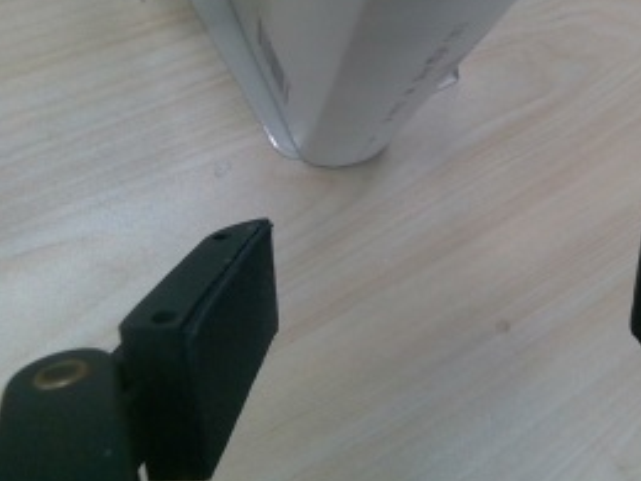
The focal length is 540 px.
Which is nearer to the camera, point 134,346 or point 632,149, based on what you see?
point 134,346

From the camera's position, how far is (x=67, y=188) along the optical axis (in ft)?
0.672

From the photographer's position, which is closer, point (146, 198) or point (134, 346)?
point (134, 346)

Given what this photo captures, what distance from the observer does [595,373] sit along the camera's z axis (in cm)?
22.3

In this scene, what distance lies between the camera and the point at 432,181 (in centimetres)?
22.3

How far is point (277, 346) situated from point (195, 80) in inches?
4.22

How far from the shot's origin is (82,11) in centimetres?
21.2

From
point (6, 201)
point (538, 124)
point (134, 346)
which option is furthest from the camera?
point (538, 124)

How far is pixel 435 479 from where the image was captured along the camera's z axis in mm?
210

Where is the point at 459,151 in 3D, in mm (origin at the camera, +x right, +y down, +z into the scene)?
(61, -39, 225)

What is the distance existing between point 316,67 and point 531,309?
0.468 feet

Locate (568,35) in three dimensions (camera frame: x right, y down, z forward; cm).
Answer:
(11.9, -9.9, 23.9)

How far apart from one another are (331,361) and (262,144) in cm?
8.9

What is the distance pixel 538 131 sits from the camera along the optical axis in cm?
23.1

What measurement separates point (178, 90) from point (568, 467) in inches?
8.74

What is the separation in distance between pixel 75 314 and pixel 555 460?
196 mm

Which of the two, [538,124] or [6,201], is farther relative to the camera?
[538,124]

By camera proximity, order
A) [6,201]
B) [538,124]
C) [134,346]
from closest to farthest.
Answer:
[134,346] → [6,201] → [538,124]

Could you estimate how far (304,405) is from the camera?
207mm

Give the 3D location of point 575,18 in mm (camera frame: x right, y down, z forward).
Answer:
(124, -108, 240)

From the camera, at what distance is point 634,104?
0.241 m

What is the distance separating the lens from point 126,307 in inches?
8.00

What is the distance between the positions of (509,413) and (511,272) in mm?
59
